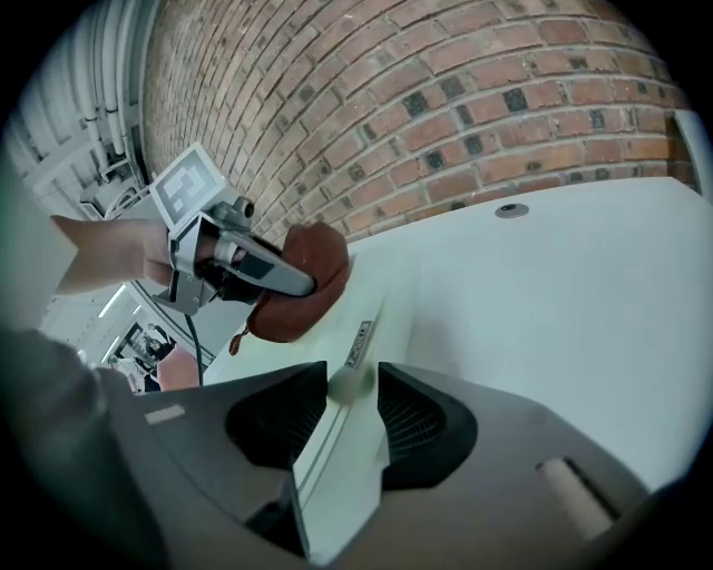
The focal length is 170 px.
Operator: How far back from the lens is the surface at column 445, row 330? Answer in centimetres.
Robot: Approx. 15.2 centimetres
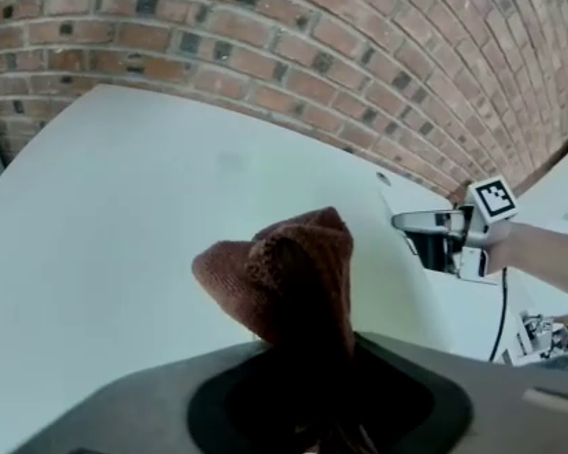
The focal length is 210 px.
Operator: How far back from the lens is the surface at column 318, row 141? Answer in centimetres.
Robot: Approx. 50.9 centimetres
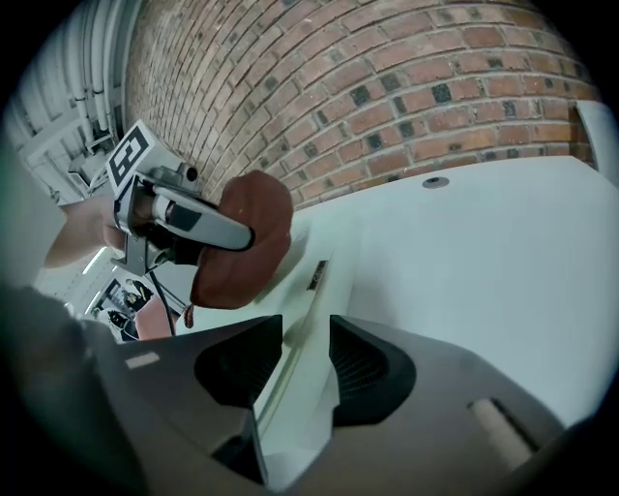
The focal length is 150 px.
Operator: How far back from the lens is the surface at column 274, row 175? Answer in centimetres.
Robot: Approx. 51.4 centimetres
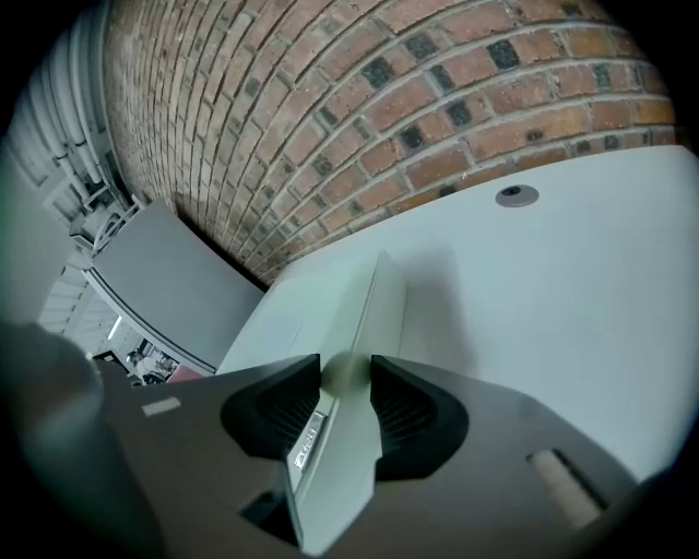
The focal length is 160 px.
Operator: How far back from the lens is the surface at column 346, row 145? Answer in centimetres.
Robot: Approx. 26.0 centimetres
